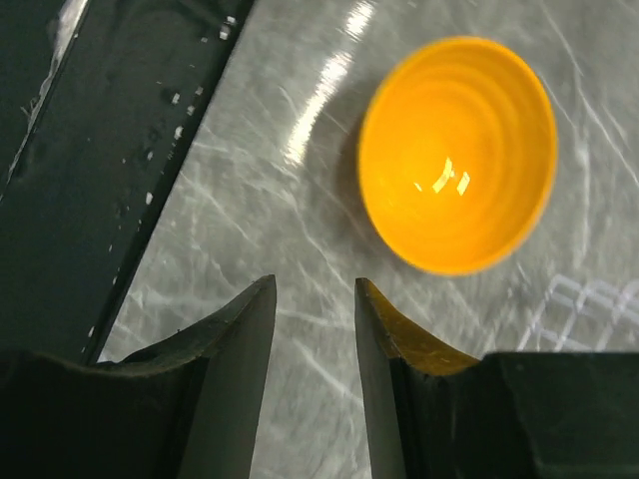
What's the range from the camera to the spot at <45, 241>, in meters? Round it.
Maybe 0.20 m.

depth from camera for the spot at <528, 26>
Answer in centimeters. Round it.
27 cm or so.

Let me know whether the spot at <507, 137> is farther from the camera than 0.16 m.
yes

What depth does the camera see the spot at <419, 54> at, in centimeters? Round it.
Around 20 cm.

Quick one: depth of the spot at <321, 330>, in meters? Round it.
It's about 0.26 m away.

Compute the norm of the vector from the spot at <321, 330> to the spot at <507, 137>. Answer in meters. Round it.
It comes to 0.17 m.

